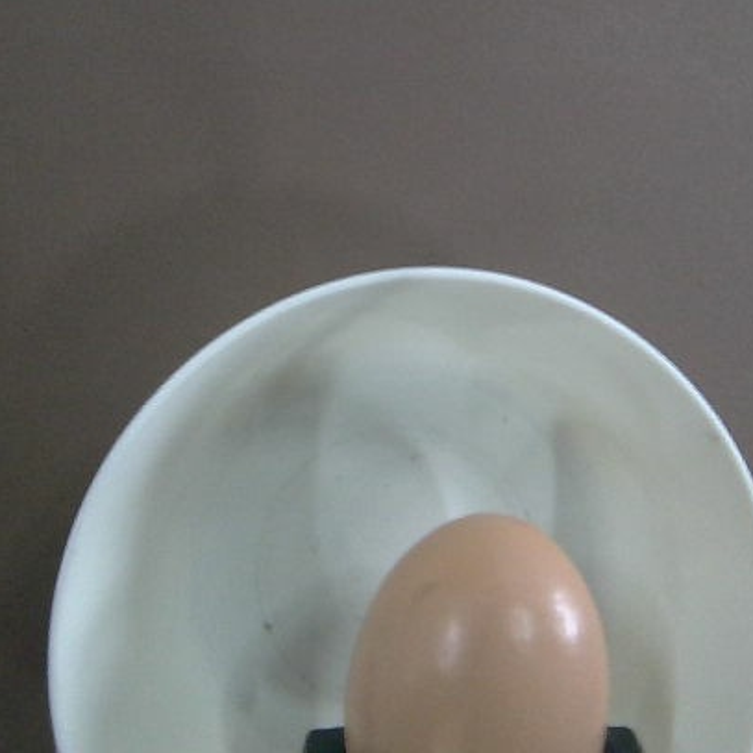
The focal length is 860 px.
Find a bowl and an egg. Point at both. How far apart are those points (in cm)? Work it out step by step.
Bowl: pixel (280, 476), depth ≈ 17.6 cm
Egg: pixel (476, 642), depth ≈ 14.2 cm
Difference across the image ≈ 4.3 cm
Depth difference = 17.6 - 14.2 = 3.4 cm
Distance = sqrt(difference across the image^2 + depth difference^2) = sqrt(4.3^2 + 3.4^2) = 5.5 cm
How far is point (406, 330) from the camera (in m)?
0.174
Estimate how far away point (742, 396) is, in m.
0.200
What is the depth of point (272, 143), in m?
0.184
